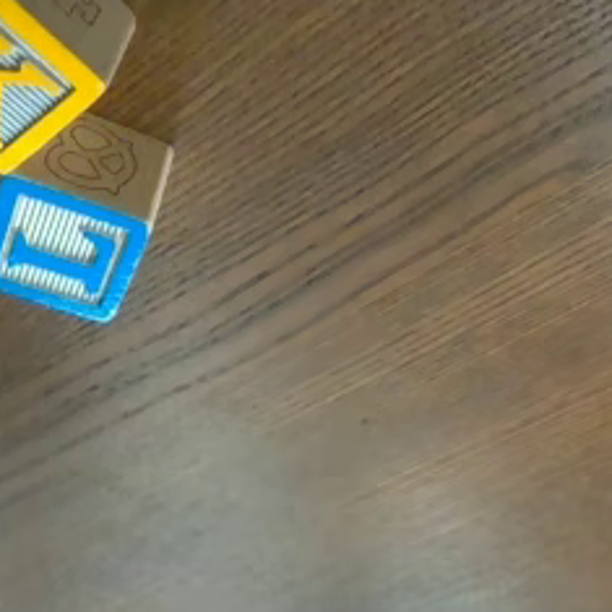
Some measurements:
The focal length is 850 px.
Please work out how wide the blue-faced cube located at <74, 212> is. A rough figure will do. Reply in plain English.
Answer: Approximately 29 millimeters.
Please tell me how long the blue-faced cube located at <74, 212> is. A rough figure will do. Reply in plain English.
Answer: That's around 41 millimeters.
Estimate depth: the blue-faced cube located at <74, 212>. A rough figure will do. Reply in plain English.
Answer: Around 165 millimeters.
